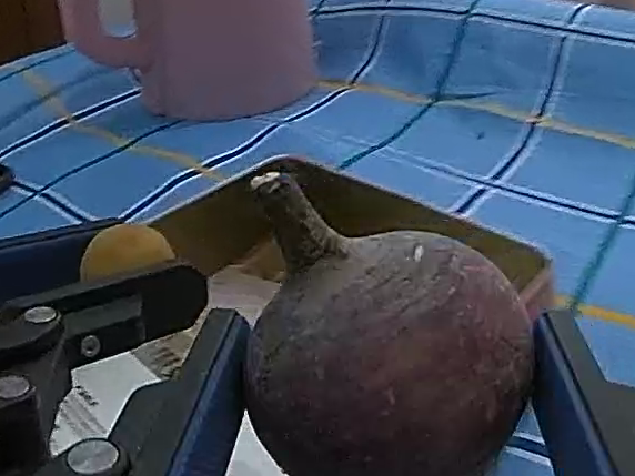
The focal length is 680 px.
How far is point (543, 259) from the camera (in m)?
0.24
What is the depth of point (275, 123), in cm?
46.1
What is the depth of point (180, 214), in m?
0.28
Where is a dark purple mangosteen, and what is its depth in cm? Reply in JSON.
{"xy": [390, 385], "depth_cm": 9.1}
